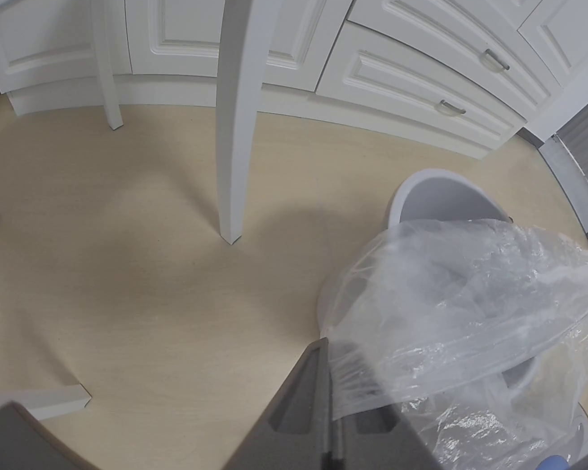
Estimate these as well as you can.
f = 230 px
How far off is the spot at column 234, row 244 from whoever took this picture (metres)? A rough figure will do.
Somewhere near 0.38 metres.
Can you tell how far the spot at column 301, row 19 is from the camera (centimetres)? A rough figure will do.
33 centimetres or so.
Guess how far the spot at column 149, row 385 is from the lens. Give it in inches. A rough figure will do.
That's 10 inches.
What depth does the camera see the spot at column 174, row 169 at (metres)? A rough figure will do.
About 0.41 metres from the camera.
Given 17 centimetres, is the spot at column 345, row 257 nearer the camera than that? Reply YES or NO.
NO
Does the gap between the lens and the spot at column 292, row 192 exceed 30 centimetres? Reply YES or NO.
YES
